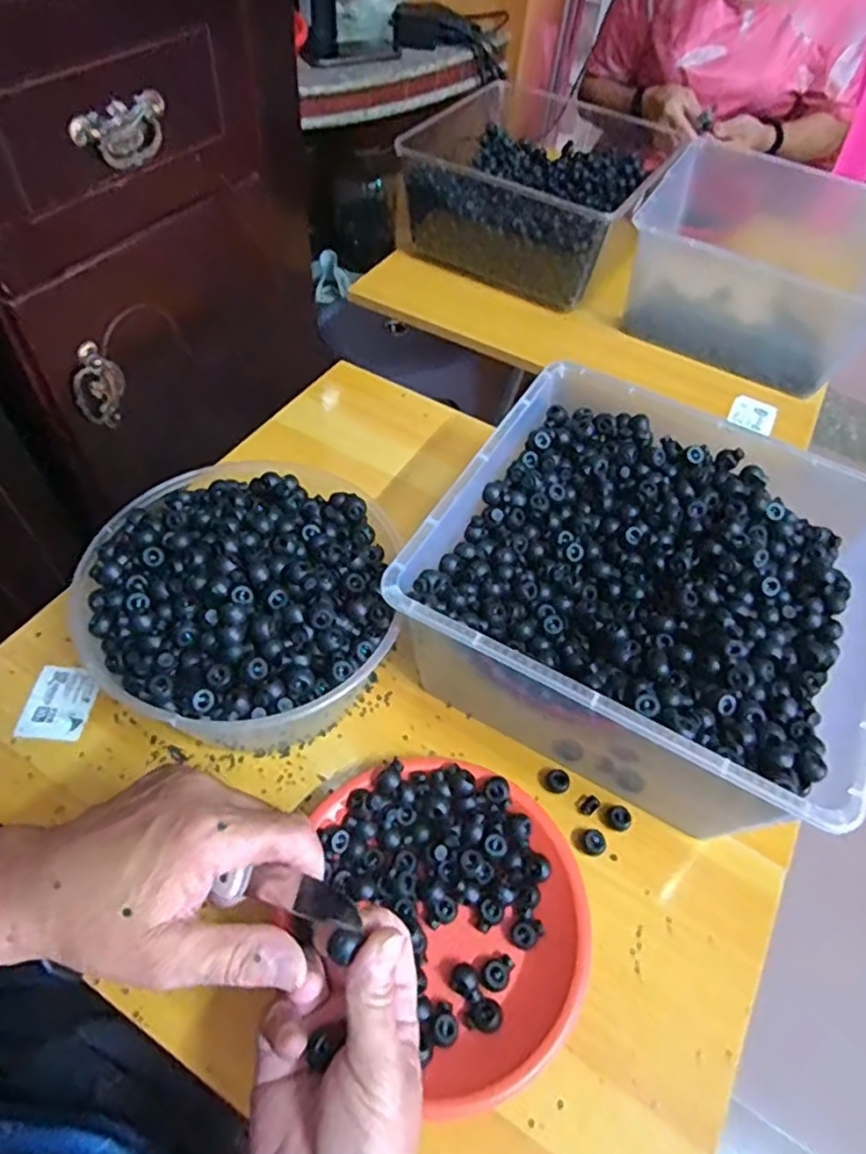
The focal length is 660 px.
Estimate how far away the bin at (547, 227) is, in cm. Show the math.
Endpoints: (395, 141), (631, 233)
True span ~ 34.9 cm
Apparent span = sqrt((631 - 395)**2 + (233 - 141)**2) = 253 px
Distance = focal length * true span / apparent span = 660 * 34.9 / 253 = 91.0 cm
